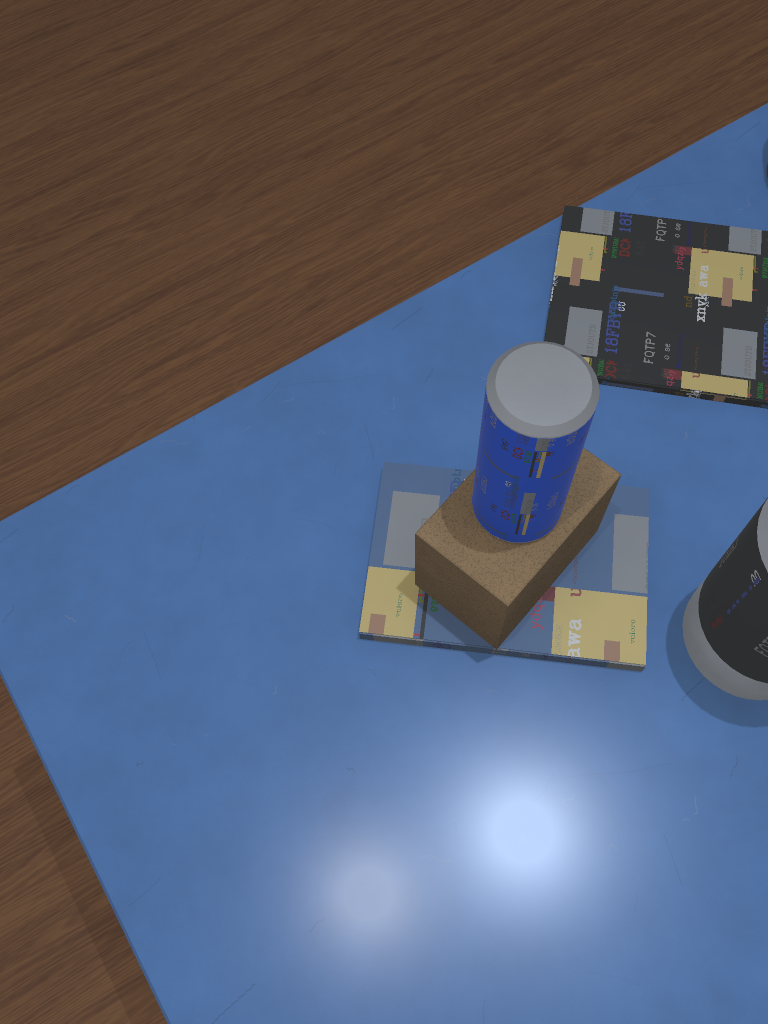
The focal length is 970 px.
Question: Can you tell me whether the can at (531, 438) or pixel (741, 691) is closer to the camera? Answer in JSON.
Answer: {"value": "can at (531, 438)"}

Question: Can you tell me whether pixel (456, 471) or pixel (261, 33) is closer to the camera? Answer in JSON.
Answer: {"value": "pixel (456, 471)"}

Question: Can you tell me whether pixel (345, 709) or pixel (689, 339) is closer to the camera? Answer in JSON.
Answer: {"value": "pixel (345, 709)"}

